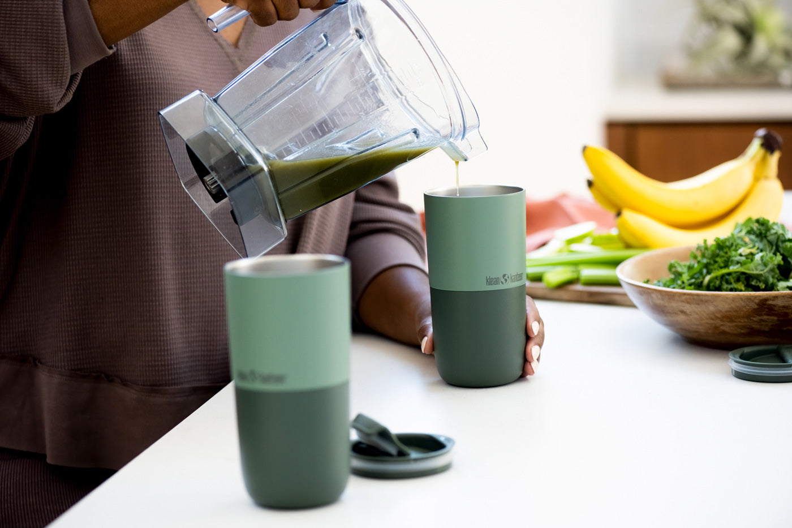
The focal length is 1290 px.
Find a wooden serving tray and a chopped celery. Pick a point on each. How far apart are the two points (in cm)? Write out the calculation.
Wooden serving tray: pixel (580, 293), depth ≈ 127.6 cm
Chopped celery: pixel (587, 257), depth ≈ 133.4 cm
Offset across the image ≈ 3.9 cm
Depth offset = 133.4 − 127.6 = 5.8 cm
Straight-line distance = √(offset across the image² + depth offset²) = √(3.9² + 5.8²) = 7.0 cm
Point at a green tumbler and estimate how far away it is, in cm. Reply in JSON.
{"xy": [291, 376], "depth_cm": 81.1}
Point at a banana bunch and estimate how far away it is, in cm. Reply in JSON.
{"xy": [689, 195], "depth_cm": 143.0}
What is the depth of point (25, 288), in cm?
116.3
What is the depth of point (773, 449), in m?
0.899
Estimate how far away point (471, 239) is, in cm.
96.9
